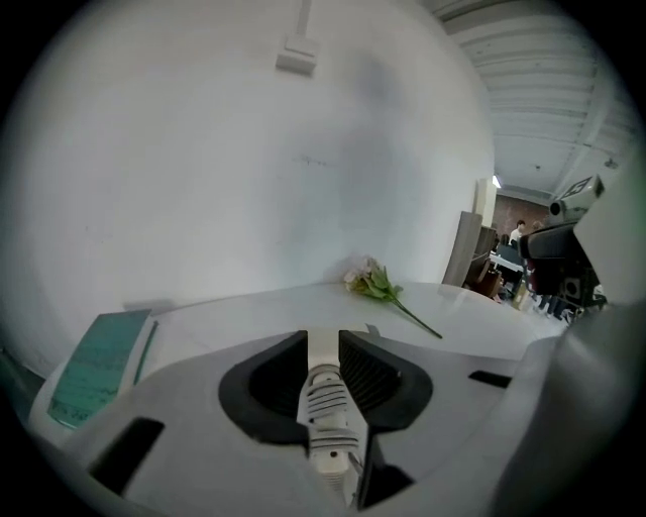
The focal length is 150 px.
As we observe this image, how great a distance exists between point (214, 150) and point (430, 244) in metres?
0.843

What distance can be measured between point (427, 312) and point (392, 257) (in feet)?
0.808

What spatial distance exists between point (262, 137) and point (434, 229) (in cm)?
75.1

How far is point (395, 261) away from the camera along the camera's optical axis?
544 mm

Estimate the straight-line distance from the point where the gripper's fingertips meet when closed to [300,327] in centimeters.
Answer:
20.1

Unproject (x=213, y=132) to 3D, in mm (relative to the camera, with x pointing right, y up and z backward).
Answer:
(-218, 246, -213)

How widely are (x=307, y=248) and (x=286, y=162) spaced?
8.38 inches

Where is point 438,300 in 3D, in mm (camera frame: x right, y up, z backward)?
(341, -131, -374)

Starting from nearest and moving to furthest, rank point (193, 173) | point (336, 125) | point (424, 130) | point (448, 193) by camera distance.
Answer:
1. point (193, 173)
2. point (336, 125)
3. point (424, 130)
4. point (448, 193)

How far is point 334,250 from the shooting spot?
0.424m

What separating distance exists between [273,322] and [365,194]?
0.401 metres

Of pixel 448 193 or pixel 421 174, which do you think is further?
pixel 448 193

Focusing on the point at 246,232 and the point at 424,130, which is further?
the point at 424,130

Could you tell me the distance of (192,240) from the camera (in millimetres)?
270

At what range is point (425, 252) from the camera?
0.626m

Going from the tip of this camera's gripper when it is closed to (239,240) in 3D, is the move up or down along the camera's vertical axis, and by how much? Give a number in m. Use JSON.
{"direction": "up", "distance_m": 0.087}

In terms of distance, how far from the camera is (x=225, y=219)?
288mm

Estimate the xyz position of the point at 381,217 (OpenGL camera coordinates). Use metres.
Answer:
(0.183, 0.121, -0.453)

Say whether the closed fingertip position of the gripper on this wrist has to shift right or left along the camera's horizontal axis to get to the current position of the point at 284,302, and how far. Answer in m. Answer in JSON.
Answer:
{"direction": "left", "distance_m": 0.100}

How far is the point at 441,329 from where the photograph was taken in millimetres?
268

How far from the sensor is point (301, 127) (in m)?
0.279

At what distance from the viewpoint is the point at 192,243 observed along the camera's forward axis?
271 millimetres

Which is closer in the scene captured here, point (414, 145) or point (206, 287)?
point (206, 287)

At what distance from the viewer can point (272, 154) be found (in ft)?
0.917

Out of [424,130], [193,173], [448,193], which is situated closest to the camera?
[193,173]

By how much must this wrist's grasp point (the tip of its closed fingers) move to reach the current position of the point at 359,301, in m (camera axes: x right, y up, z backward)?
(0.086, -0.062, -0.261)

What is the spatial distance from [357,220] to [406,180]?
24.3 cm
